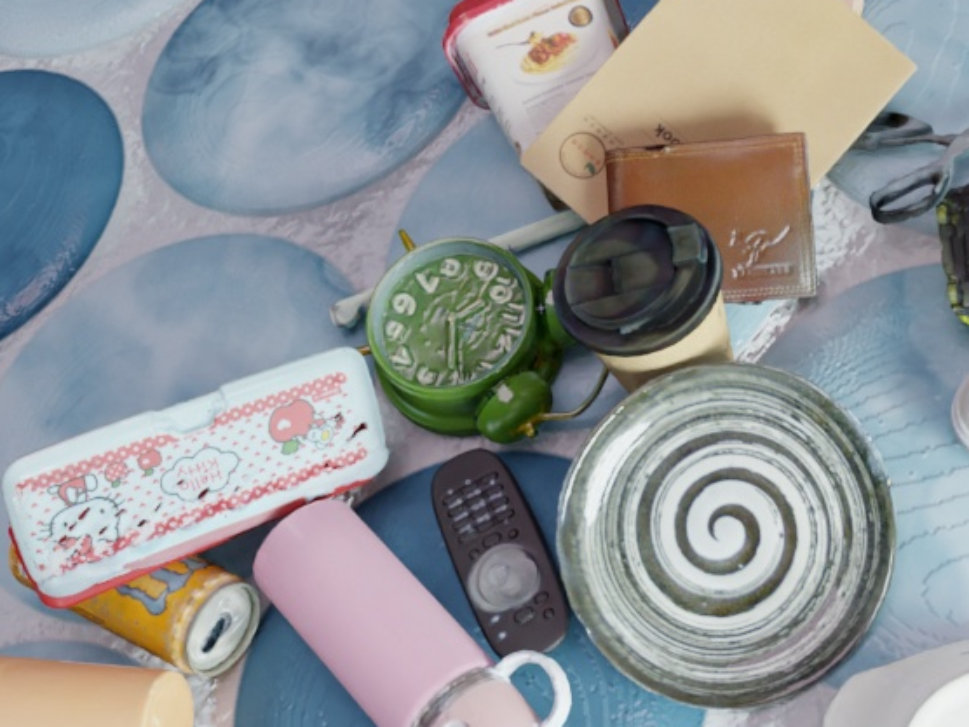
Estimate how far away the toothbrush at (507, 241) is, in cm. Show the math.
Opposite edges: (330, 321), (577, 214)
Real span across the view: about 17.1 cm
Span in the image = sqrt((577 - 330)^2 + (321 - 214)^2) = 269 px
Focal length: about 1600 px
Distance from the camera = focal length * real span / span in the image = 1600 * 17.1 / 269 = 101.7 cm
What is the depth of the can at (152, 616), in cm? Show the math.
Opposite edges: (65, 608), (263, 604)
Real span across the view: about 11.3 cm
Span in the image = sqrt((263 - 65)^2 + (608 - 604)^2) = 198 px
Distance from the camera = focal length * real span / span in the image = 1600 * 11.3 / 198 = 91.3 cm
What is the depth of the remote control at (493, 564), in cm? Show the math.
Opposite edges: (461, 453), (544, 653)
Real span across the view: about 12.1 cm
Span in the image = sqrt((544 - 461)^2 + (653 - 453)^2) = 217 px
Distance from the camera = focal length * real span / span in the image = 1600 * 12.1 / 217 = 89.2 cm
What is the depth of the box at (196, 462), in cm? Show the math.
Opposite edges: (11, 542), (379, 401)
Real span across the view: about 21.9 cm
Span in the image = sqrt((379 - 11)^2 + (542 - 401)^2) = 394 px
Distance from the camera = focal length * real span / span in the image = 1600 * 21.9 / 394 = 88.9 cm
